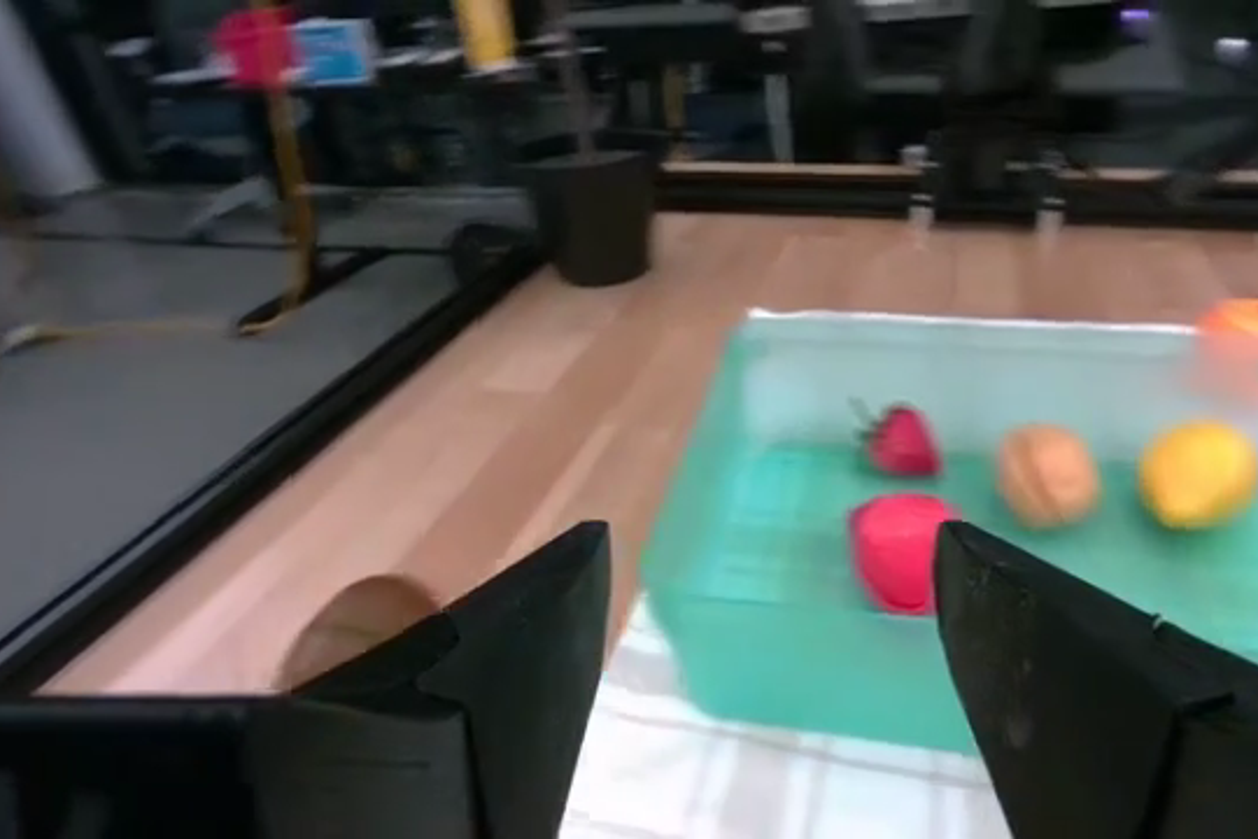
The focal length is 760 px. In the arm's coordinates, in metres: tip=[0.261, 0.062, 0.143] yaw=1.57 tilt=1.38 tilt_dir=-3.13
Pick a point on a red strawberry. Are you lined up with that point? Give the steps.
Red strawberry: at (900, 441)
Where the gripper would land, going straight down: below the image
Gap right in the image ~ 0.072 m
Gap up in the image ~ 0.215 m
Image right, in the arm's axes = (cos(yaw), sin(yaw)) = (cos(1.57), sin(1.57)) = (0.001, 1.000)
Image up, in the arm's axes = (-sin(yaw), cos(yaw)) = (-1.000, 0.001)
Move = gap right * image right + gap up * image up = 0.072 * (0.001, 1.000) + 0.215 * (-1.000, 0.001) = (-0.215, 0.072) m
Goal = tip + move = (0.261, 0.062) + (-0.215, 0.072) = (0.046, 0.134) m
Length of the move = sqrt((-0.215)**2 + 0.072**2) = 0.227 m
Lined up (within 0.02 m)? 0.227 >= 0.02, so no
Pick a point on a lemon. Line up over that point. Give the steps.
Lemon: at (1200, 469)
Where the gripper would land, going straight down: below the image
Gap right in the image ~ 0.182 m
Gap up in the image ~ 0.167 m
Image right, in the arm's axes = (cos(yaw), sin(yaw)) = (cos(1.57), sin(1.57)) = (0.001, 1.000)
Image up, in the arm's axes = (-sin(yaw), cos(yaw)) = (-1.000, 0.001)
Move = gap right * image right + gap up * image up = 0.182 * (0.001, 1.000) + 0.167 * (-1.000, 0.001) = (-0.167, 0.182) m
Goal = tip + move = (0.261, 0.062) + (-0.167, 0.182) = (0.094, 0.244) m
Length of the move = sqrt((-0.167)**2 + 0.182**2) = 0.247 m
Lined up already (within 0.02 m)? 0.247 >= 0.02, so no
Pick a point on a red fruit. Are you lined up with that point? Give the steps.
Red fruit: at (895, 523)
Where the gripper would land, going straight down: below the image
Gap right in the image ~ 0.053 m
Gap up in the image ~ 0.136 m
Image right, in the arm's axes = (cos(yaw), sin(yaw)) = (cos(1.57), sin(1.57)) = (0.001, 1.000)
Image up, in the arm's axes = (-sin(yaw), cos(yaw)) = (-1.000, 0.001)
Move = gap right * image right + gap up * image up = 0.053 * (0.001, 1.000) + 0.136 * (-1.000, 0.001) = (-0.136, 0.053) m
Goal = tip + move = (0.261, 0.062) + (-0.136, 0.053) = (0.125, 0.115) m
Length of the move = sqrt((-0.136)**2 + 0.053**2) = 0.146 m
Lined up (within 0.02 m)? 0.146 >= 0.02, so no
